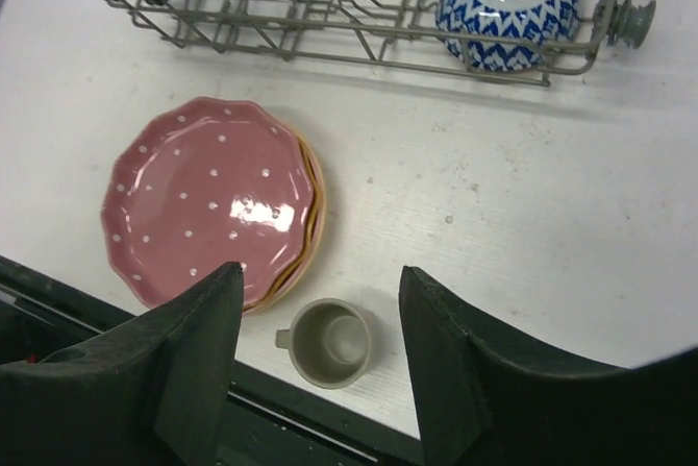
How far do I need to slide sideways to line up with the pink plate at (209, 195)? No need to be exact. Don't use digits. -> one hundred three millimetres left
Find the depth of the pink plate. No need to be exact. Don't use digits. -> four hundred seven millimetres
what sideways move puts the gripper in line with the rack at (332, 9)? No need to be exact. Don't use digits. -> nine millimetres right
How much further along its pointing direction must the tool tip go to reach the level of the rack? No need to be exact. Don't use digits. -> three hundred sixty-seven millimetres
